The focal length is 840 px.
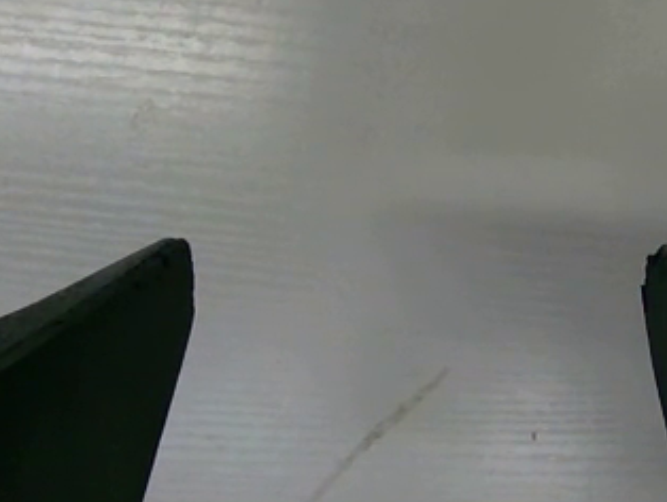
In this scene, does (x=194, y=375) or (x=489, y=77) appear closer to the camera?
(x=489, y=77)

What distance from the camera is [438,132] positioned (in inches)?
9.65

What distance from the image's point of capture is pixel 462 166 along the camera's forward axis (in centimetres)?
24.6

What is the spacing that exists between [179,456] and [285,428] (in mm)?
34

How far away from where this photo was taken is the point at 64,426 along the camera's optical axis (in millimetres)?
109

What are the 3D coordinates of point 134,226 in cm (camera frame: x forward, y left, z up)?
(26.2, 5.9, 0.8)

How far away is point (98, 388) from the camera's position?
0.389ft

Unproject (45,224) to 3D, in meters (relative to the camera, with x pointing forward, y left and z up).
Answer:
(0.265, 0.086, 0.009)

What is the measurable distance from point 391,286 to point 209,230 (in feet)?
0.188

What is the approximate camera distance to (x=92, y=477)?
4.65 inches

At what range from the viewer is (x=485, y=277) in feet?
0.827

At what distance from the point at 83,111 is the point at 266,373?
0.096 m

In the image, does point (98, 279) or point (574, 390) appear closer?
point (98, 279)

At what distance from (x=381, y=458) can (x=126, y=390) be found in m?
0.153

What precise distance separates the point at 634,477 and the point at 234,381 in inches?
5.01

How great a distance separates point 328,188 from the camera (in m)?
0.252

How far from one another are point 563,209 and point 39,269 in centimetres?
16.0

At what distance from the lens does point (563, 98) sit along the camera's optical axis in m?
0.239

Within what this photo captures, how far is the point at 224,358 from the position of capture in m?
0.266

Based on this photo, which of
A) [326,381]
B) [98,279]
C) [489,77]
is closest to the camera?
[98,279]

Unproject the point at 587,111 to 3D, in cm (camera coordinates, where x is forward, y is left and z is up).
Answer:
(23.9, -7.5, 4.1)

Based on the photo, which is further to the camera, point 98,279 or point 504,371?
point 504,371

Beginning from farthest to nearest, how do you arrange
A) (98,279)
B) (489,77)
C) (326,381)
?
(326,381) > (489,77) > (98,279)
